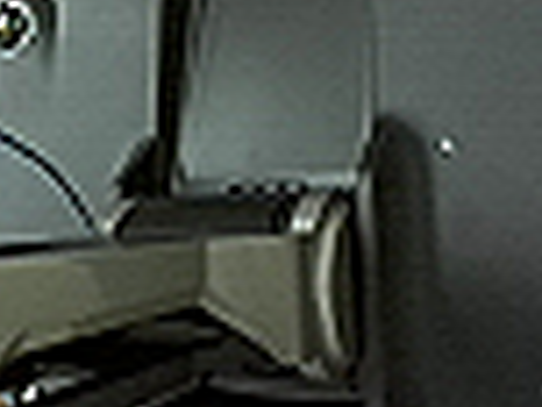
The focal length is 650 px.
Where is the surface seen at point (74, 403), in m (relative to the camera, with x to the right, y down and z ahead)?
(-0.071, 0.072, 0.236)

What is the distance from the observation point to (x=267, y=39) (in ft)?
1.767

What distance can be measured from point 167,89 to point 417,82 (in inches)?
9.22

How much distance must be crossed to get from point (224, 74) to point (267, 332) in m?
0.279

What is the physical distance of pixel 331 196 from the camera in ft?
1.320

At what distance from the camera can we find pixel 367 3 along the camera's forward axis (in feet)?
1.645

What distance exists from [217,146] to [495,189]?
239mm

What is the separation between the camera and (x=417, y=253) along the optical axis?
1.366 ft

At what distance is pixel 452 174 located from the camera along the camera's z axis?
1.354 feet

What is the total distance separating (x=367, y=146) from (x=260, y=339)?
0.523 feet

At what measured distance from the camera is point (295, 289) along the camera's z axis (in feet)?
1.184

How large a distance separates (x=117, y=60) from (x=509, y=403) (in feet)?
1.372

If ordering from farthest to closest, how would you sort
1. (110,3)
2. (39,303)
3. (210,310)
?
1. (110,3)
2. (210,310)
3. (39,303)

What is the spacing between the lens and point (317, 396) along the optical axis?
430mm

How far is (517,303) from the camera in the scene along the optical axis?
39.5 cm

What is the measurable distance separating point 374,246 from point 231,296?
0.127 m

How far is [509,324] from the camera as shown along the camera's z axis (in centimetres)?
39.5

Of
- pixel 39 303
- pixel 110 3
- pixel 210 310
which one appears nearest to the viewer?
pixel 39 303

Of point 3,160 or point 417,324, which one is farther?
point 3,160

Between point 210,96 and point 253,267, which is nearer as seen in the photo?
point 253,267

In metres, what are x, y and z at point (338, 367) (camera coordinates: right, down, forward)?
(0.040, 0.097, 0.388)

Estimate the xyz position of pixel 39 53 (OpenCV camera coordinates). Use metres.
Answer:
(-0.223, -0.145, 0.610)

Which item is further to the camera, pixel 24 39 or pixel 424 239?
pixel 24 39
